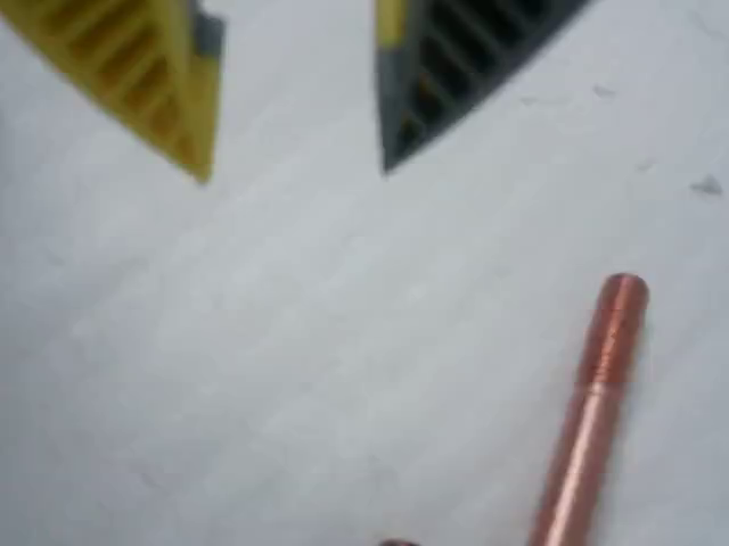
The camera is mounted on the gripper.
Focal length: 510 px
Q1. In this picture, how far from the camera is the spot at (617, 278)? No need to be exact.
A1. It's about 20 cm away.

